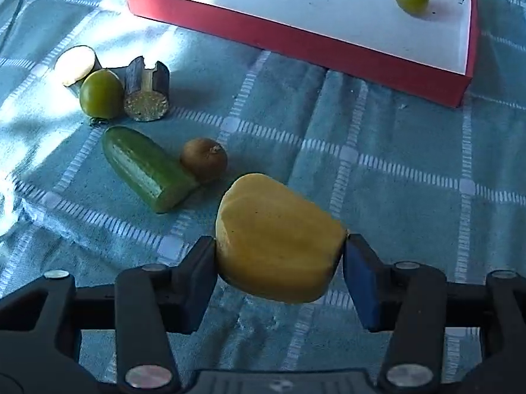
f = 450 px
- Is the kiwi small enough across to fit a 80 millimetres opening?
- Yes.
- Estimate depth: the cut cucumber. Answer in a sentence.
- The camera is 259 millimetres from the cut cucumber.
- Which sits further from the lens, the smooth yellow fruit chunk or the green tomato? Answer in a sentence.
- My answer is the green tomato.
